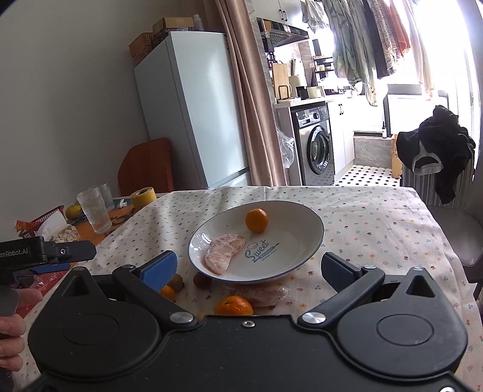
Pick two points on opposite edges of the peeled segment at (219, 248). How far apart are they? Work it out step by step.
Real span ≈ 4.1 cm
Endpoints: (210, 242), (232, 258)
Span in the image = √((232 - 210)² + (258 - 242)²) = 27 px
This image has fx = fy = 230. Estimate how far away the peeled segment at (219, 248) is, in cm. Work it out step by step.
Distance from the camera = focal length × real span / span in the image = 230 × 4.1 / 27 = 34.9 cm
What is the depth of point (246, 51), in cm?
111.5
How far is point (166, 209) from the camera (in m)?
0.570
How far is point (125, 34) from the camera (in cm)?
105.4
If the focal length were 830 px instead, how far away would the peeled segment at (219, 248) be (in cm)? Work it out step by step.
Distance from the camera = focal length × real span / span in the image = 830 × 4.1 / 27 = 126.0 cm
